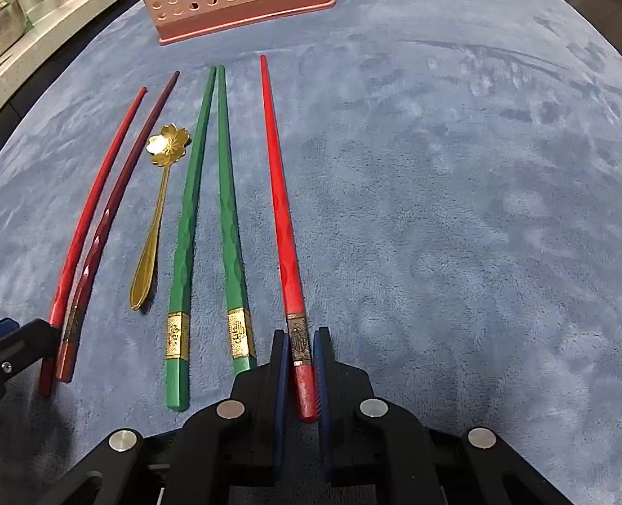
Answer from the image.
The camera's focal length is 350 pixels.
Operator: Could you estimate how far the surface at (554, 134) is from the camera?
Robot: Looks like 0.156 meters.
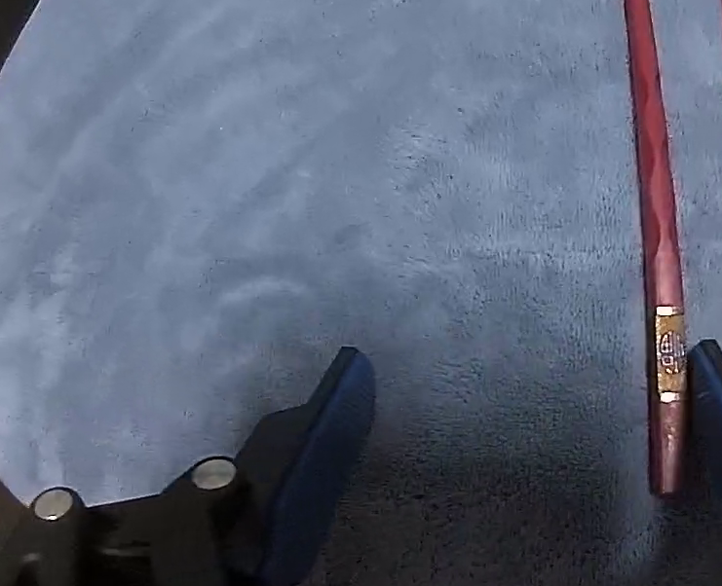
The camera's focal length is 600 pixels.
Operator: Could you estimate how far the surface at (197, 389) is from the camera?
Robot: Looks like 0.138 meters.
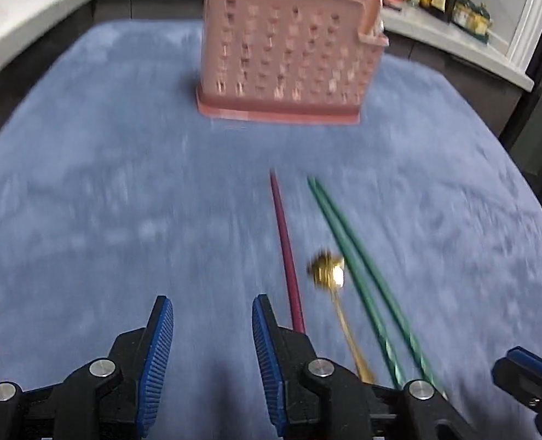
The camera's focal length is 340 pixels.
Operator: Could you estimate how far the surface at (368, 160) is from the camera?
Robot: Looks like 0.332 meters.
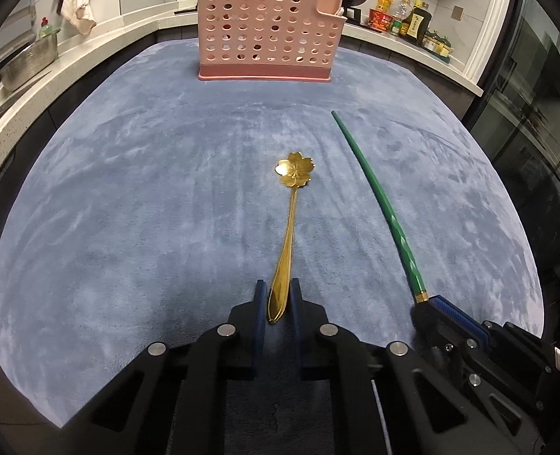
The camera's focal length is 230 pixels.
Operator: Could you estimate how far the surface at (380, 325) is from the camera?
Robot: Looks like 0.120 meters.
